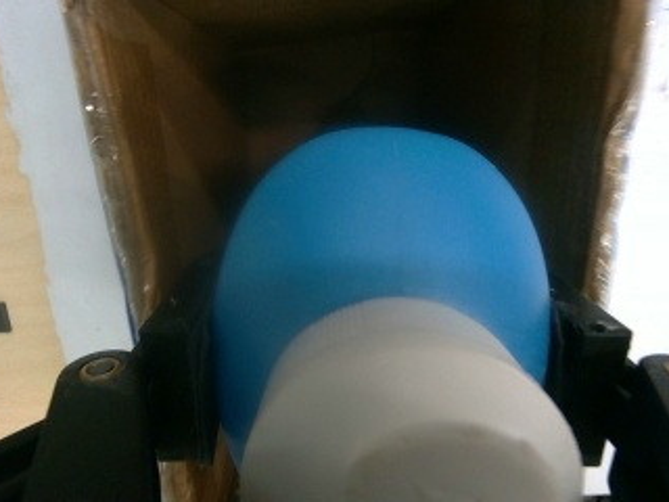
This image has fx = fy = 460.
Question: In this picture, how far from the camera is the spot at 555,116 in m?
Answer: approx. 0.10 m

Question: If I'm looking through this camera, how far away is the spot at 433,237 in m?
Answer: approx. 0.08 m

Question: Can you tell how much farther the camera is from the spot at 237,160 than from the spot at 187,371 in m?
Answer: approx. 0.13 m

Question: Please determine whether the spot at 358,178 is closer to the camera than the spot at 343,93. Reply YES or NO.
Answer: YES

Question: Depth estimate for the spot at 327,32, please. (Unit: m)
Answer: approx. 0.21 m

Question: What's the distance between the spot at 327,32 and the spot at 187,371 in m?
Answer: approx. 0.18 m

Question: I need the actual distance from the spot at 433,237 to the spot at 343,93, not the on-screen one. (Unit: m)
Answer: approx. 0.18 m

